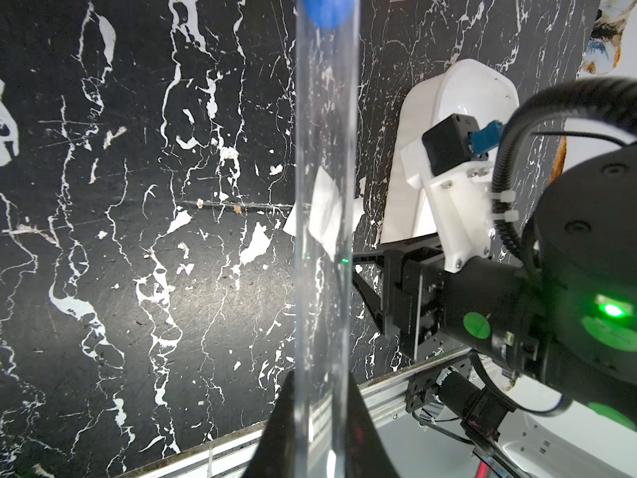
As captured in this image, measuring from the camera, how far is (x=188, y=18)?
0.657 ft

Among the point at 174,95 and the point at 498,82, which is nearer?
the point at 174,95

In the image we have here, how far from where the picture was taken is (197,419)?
0.29 meters

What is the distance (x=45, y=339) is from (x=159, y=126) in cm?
17.7

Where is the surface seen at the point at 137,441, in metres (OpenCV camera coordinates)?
(-0.178, 0.186, 0.265)

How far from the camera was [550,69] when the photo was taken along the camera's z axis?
1.532ft

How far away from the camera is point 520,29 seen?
39.9cm

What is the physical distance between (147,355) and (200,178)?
16.1 centimetres

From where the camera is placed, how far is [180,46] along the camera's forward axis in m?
0.20

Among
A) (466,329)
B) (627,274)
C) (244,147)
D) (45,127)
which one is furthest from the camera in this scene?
(244,147)

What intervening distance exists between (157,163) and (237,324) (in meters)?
0.17

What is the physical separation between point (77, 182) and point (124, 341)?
13.0 centimetres

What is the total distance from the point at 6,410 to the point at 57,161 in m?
0.18

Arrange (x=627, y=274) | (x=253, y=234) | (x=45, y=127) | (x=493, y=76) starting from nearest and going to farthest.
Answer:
(x=627, y=274) < (x=45, y=127) < (x=253, y=234) < (x=493, y=76)

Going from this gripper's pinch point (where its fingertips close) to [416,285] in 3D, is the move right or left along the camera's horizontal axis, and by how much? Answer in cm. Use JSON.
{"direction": "right", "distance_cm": 5.9}

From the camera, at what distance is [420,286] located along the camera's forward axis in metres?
0.16

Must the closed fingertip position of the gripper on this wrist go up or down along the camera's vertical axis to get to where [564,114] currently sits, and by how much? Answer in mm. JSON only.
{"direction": "up", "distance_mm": 83}

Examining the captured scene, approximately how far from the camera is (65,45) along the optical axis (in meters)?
0.17

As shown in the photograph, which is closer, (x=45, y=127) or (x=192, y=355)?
(x=45, y=127)

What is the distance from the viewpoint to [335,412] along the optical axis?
0.06 metres

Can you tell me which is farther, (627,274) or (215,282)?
(215,282)

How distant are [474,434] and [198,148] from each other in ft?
1.83

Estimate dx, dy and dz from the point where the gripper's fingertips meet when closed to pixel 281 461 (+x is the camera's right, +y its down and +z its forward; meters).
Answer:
(-0.009, -0.003, -0.036)

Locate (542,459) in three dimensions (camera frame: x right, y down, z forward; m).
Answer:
(0.292, 0.268, 0.351)

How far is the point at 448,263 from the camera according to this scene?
0.17m

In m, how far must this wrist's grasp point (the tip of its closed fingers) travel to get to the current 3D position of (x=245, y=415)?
0.29

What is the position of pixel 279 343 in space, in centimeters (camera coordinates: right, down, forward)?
(-4.7, 11.7, 32.1)
